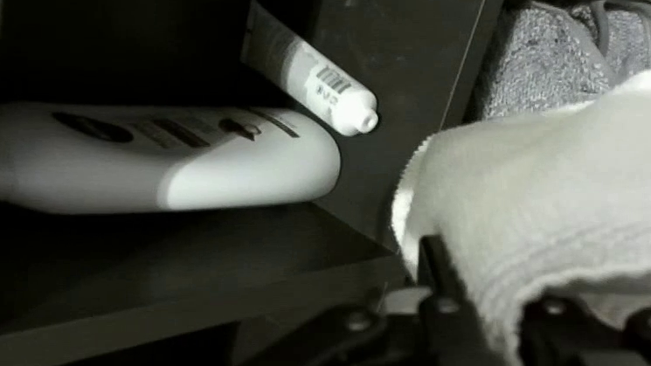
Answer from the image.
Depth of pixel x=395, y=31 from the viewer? 37.5 cm
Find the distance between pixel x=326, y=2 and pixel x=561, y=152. 28.9 cm
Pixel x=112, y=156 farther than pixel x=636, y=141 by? 14.9 cm
